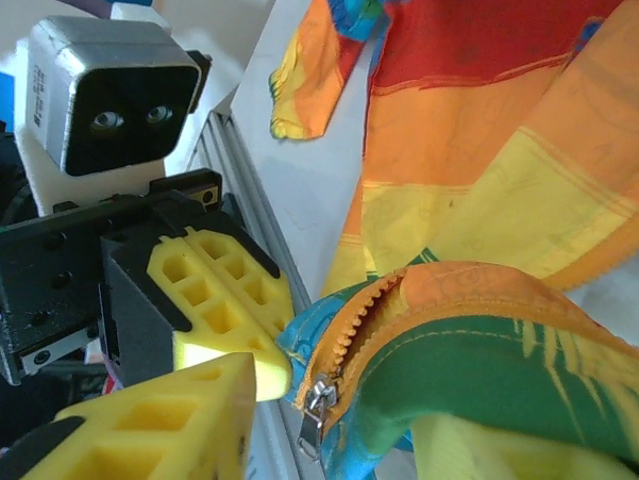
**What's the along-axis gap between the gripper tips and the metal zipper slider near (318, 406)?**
About 1.3cm along the axis.

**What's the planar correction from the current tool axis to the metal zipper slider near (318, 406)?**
It's 0.4cm left and 2.6cm down.

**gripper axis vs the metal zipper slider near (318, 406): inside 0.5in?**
No.

